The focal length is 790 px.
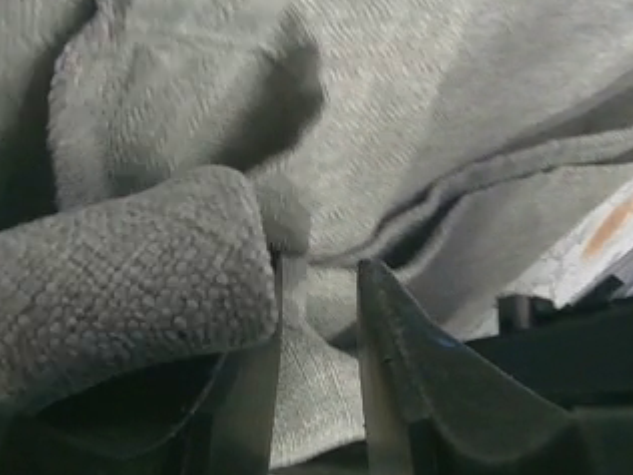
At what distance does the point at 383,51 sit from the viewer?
0.142m

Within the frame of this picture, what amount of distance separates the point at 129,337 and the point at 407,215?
4.61 inches

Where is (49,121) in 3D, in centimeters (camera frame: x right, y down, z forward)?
(-3.4, -1.5, 10.0)

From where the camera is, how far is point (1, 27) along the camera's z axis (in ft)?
0.286

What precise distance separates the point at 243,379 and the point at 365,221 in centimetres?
9.5

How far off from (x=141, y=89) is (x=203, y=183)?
1.6 cm

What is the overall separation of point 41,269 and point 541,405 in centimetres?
5.6

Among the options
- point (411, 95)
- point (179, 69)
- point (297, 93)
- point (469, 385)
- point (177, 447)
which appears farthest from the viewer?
point (411, 95)

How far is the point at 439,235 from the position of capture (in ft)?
0.708

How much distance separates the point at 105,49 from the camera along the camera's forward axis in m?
0.098

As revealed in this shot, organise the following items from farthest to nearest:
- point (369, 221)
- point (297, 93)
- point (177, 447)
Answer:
1. point (369, 221)
2. point (297, 93)
3. point (177, 447)

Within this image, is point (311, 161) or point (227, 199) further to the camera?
point (311, 161)

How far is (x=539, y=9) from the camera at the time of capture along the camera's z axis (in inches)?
7.03

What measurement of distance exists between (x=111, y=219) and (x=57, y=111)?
0.053ft

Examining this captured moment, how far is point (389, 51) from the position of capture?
14.3 cm

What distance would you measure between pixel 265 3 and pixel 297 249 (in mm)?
63

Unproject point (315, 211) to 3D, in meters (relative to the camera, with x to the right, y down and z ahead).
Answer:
(0.000, -0.006, 0.162)

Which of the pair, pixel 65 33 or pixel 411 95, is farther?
pixel 411 95

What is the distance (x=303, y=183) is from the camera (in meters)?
0.152

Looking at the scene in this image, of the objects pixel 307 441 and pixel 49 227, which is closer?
pixel 49 227

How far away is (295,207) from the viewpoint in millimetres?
156

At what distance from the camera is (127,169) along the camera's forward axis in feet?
0.378

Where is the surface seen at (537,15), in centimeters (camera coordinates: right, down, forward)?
(5.2, -5.2, 18.0)
